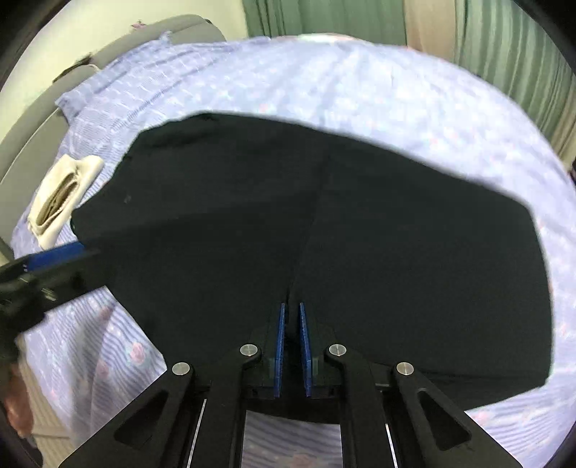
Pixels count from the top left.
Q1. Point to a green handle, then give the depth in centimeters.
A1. I can't tell, because I don't see any green handle.

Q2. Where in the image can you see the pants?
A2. (396, 234)

